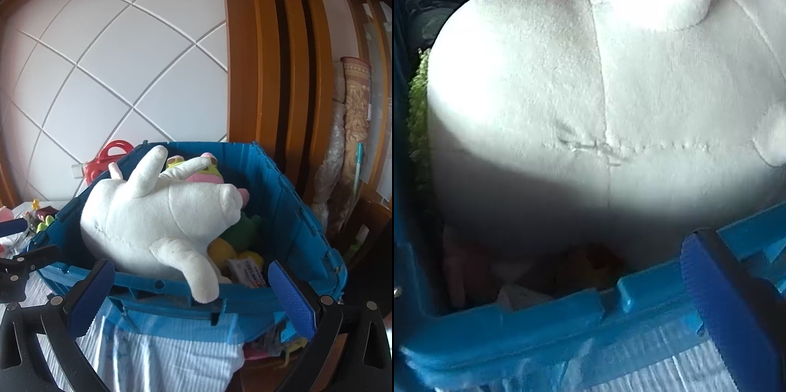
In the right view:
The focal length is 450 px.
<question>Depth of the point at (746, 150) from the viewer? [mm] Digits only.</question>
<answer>210</answer>
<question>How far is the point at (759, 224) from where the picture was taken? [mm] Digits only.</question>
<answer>182</answer>
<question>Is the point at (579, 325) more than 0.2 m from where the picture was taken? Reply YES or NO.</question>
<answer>NO</answer>
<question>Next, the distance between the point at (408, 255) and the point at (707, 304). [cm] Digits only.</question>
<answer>10.6</answer>
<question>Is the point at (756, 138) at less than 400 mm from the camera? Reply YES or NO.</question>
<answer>YES</answer>
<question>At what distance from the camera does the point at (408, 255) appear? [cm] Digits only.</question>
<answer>15.5</answer>
